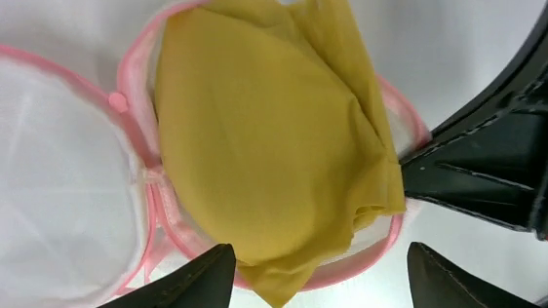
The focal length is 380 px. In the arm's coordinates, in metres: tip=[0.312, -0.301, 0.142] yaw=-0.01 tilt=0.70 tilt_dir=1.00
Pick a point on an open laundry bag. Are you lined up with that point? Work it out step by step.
Open laundry bag: at (59, 193)
Going straight down, the gripper lands at: (278, 214)
Gap right in the image: about -0.110 m
Gap up in the image: about 0.006 m
Image right, in the arm's axes = (cos(yaw), sin(yaw)) = (cos(-0.01), sin(-0.01)) = (1.000, -0.010)
Image up, in the arm's axes = (-sin(yaw), cos(yaw)) = (0.010, 1.000)
Move = gap right * image right + gap up * image up = -0.110 * (1.000, -0.010) + 0.006 * (0.010, 1.000) = (-0.110, 0.007) m
Goal = tip + move = (0.312, -0.301) + (-0.110, 0.007) = (0.202, -0.294) m
Distance to move = sqrt((-0.110)^2 + 0.007^2) = 0.110 m
Lined up (within 0.02 m)? 0.110 >= 0.02, so no
